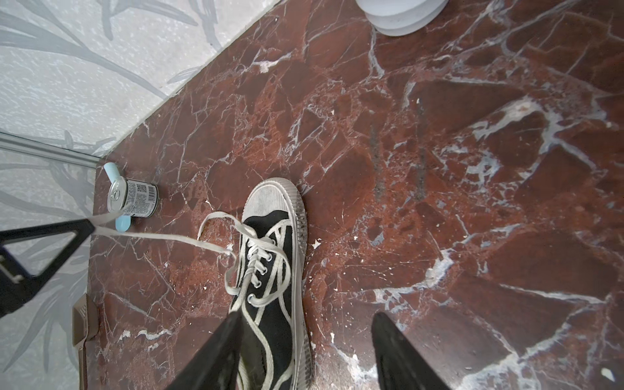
Input: Estimate the camera's range to the point at (265, 326).
(a) 221 mm (b) 338 mm
Output: a
Input: Are the camera and the point at (255, 65) separated by more than 200 mm?
(a) No (b) Yes
Output: b
Input: Can you see whether the point at (531, 167) or the point at (209, 274) is farther from the camera?
(a) the point at (209, 274) (b) the point at (531, 167)
Output: a
Input: What's the camera depth reading for the point at (129, 193)?
(a) 663 mm (b) 436 mm
Output: b
Input: how far the point at (255, 65) from the point at (108, 80)
(a) 233 mm (b) 379 mm (c) 143 mm
Output: b
